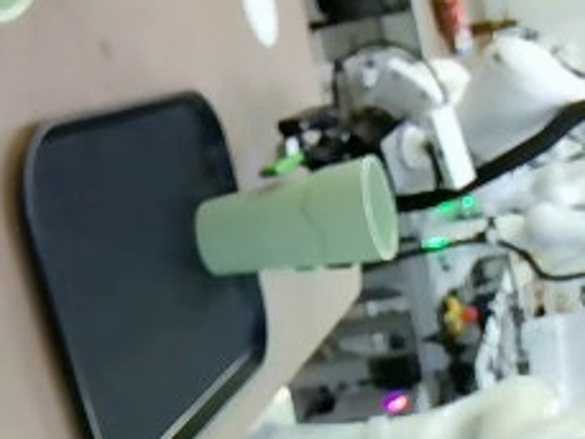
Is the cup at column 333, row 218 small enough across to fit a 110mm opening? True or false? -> True.
